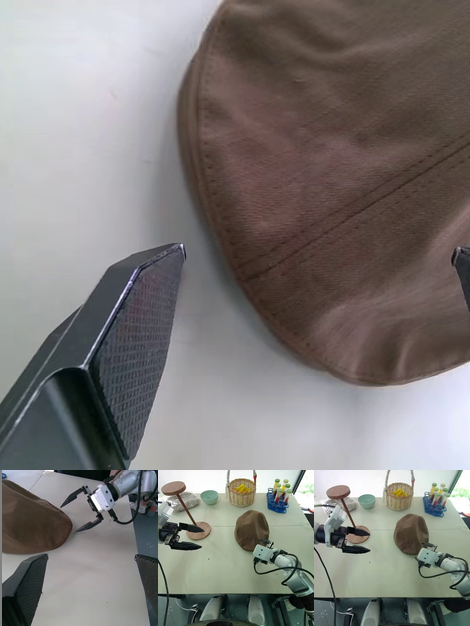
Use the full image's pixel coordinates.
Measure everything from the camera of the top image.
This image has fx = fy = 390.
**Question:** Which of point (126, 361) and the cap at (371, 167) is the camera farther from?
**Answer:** the cap at (371, 167)

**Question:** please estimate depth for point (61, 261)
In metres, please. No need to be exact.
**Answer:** 0.10 metres

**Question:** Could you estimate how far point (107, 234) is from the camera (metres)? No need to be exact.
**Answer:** 0.10 metres

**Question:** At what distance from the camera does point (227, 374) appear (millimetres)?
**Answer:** 108 millimetres

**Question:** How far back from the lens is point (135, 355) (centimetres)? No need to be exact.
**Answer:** 7 centimetres

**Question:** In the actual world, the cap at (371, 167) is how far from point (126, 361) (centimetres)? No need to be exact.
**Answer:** 8 centimetres

